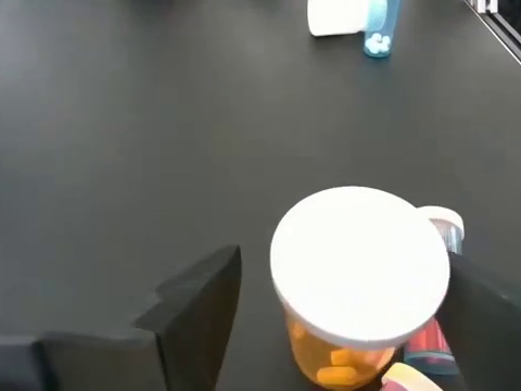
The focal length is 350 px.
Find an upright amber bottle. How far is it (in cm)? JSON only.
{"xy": [360, 287], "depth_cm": 8.2}
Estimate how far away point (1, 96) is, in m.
0.245
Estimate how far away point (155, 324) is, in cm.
6.1
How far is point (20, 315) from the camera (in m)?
0.146
